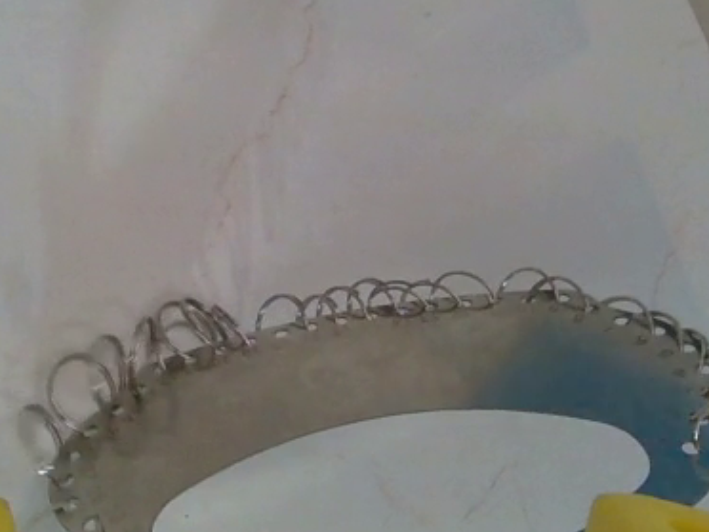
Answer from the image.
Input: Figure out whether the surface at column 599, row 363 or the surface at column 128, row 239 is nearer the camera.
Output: The surface at column 599, row 363
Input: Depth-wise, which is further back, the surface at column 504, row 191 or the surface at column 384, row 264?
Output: The surface at column 504, row 191
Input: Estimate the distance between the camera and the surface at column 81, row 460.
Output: 19.6 cm
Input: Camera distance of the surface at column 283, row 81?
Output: 31.0 cm
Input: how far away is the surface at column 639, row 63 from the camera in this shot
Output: 56.5 cm
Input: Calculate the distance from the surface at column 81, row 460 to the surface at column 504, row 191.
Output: 25.9 cm
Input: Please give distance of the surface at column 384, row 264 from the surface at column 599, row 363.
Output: 13.7 cm
